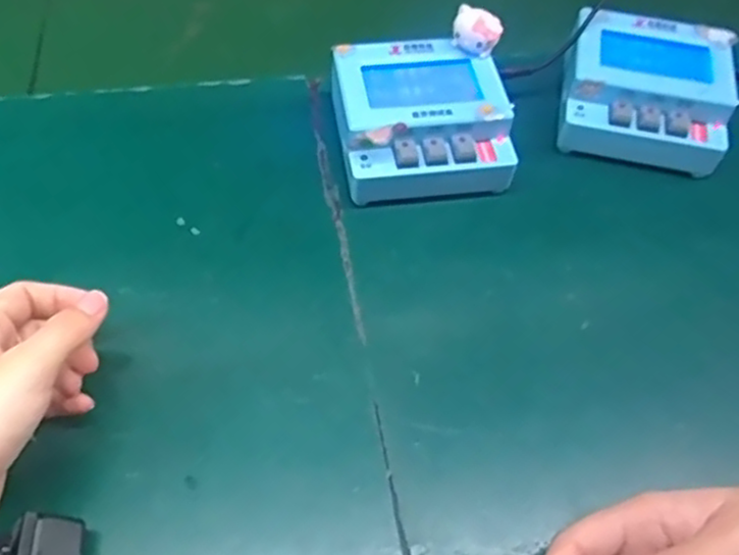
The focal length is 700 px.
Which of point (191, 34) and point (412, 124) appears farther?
point (191, 34)

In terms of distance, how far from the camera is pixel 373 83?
43.3 cm

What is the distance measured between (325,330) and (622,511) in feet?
0.562

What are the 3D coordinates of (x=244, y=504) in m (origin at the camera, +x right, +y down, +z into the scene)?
(-0.060, 0.108, 0.335)

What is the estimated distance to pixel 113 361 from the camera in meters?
0.366

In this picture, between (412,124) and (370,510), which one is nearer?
(370,510)

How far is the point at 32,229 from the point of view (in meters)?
0.415

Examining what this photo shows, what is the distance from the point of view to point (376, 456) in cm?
35.2

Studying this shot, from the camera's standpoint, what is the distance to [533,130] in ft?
1.571

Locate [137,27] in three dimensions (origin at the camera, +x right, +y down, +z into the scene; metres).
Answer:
(-0.178, -0.192, 0.537)

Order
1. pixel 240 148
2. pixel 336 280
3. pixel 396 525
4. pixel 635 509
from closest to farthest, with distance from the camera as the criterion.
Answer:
pixel 635 509
pixel 396 525
pixel 336 280
pixel 240 148

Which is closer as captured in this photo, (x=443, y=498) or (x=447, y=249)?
(x=443, y=498)

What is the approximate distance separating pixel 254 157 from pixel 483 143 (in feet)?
0.480

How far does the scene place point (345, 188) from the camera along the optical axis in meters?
0.439

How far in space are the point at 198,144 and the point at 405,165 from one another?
141 millimetres

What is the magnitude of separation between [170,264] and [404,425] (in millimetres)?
162

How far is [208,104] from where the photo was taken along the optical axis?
1.574ft

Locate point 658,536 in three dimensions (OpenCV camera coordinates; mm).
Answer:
(120, 107, 294)

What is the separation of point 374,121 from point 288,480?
207 millimetres

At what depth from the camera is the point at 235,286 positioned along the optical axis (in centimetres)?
39.7

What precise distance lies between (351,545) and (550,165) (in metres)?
0.272

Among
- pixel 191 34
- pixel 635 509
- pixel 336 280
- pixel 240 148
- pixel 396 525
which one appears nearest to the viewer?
pixel 635 509

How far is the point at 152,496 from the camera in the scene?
1.097 feet
